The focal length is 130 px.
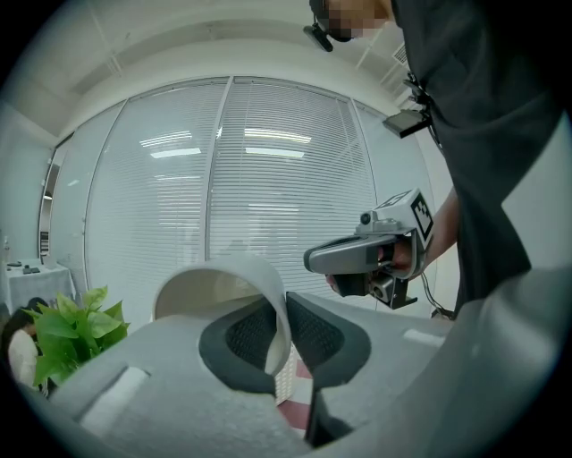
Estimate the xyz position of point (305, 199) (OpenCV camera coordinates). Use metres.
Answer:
(0.116, -0.161, 0.757)

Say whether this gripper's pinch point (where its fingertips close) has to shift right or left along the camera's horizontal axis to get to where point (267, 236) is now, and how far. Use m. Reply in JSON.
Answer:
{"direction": "left", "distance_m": 0.098}

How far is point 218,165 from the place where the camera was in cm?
67.9

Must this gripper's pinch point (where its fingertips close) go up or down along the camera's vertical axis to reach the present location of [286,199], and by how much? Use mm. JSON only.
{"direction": "up", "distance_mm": 209}

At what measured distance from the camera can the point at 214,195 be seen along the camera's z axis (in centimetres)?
66.3

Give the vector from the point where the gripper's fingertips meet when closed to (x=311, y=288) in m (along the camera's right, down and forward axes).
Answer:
(0.140, 0.286, 0.602)

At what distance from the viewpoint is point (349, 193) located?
0.826m

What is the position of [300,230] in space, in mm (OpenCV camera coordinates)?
(86, 13, 734)

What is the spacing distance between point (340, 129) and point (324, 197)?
2.100 feet

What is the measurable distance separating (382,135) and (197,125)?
5.167ft

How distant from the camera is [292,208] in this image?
0.738 meters

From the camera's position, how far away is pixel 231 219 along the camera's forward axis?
66.9 cm

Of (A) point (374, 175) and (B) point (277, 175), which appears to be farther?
(A) point (374, 175)

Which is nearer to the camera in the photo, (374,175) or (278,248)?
(278,248)

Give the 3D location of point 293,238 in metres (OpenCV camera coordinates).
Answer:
(0.046, 0.056, 0.722)

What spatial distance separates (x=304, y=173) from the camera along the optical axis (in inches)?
30.51

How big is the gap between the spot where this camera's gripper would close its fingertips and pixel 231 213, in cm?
64.3

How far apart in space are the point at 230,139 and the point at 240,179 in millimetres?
286

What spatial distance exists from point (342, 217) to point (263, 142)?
0.677 m

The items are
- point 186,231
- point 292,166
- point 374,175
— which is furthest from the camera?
point 374,175

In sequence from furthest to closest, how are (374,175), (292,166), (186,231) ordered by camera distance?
(374,175), (292,166), (186,231)

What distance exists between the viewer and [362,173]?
2.862ft

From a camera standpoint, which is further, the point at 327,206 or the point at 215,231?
the point at 327,206

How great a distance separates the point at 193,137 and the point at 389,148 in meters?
1.621

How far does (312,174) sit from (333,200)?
207 mm

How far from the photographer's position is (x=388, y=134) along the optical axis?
102.2cm

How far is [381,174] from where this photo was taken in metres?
0.916
